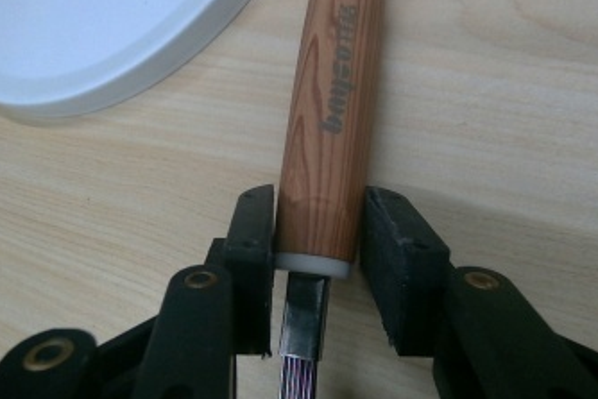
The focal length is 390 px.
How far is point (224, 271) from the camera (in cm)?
6.9
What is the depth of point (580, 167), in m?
0.10
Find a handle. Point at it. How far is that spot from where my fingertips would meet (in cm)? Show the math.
Where the fingertips would meet: at (316, 215), depth ≈ 11.2 cm
Handle: at (324, 167), depth ≈ 8.4 cm
Ahead = object depth − fingertip depth = 8.4 − 11.2 = -2.8 cm
Right of the fingertips ≈ 0.0 cm
Down from the fingertips ≈ -1.2 cm
Distance = √(ahead² + right² + down²) = √((-2.8)² + 0.0² + (-1.2)²) = 3.0 cm
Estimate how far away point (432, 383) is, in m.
0.10
